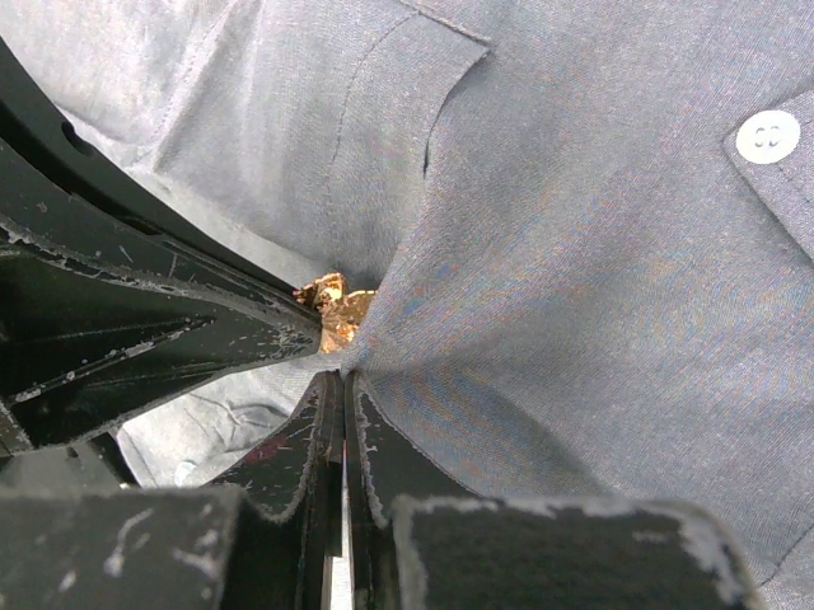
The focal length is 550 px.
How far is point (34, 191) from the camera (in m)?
0.099
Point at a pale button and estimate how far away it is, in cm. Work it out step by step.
Location: (767, 136)
Edge pixels: (768, 111), (768, 164)
Size in pixels = 164 − 111 = 53 px
Actual size ≈ 1.3 cm
Distance from the camera = focal length × actual size / size in pixels = 550 × 1.3 / 53 = 13.5 cm
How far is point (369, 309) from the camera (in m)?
0.153
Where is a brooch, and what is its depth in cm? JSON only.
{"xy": [333, 309], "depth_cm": 16.1}
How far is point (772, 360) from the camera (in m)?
0.136
